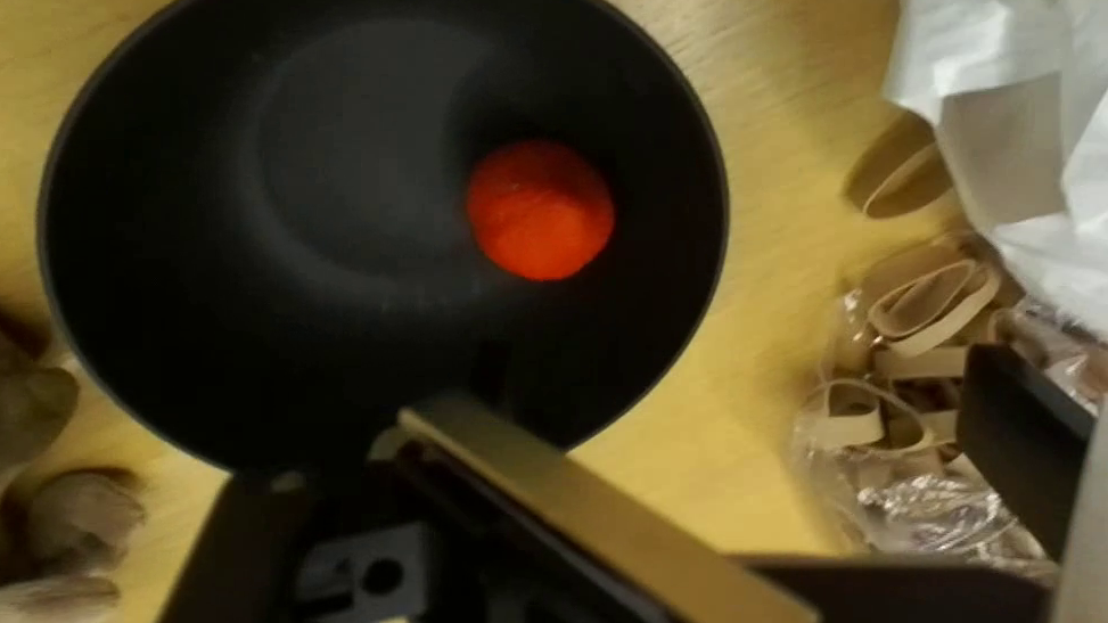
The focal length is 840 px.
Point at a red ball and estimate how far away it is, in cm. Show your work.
Location: (540, 212)
Opposite edges: (523, 141), (559, 281)
Size in pixels = sqrt((559 - 523)^2 + (281 - 141)^2) = 145 px
Physical size ≈ 4.3 cm
Depth = focal length * physical size / size in pixels = 840 * 4.3 / 145 = 24.9 cm
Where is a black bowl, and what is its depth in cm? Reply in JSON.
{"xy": [351, 170], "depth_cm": 26.3}
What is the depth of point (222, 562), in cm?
9.0
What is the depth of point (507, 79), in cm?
25.6
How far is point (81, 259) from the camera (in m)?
0.21
